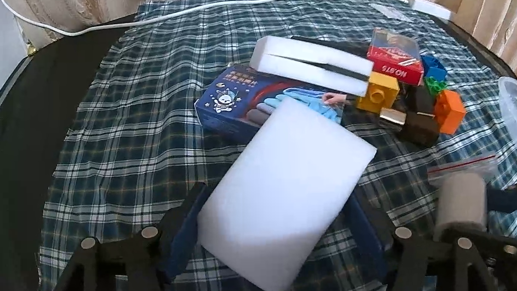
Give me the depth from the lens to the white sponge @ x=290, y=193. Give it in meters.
~0.096 m
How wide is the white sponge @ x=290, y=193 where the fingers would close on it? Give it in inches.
~2.0 in
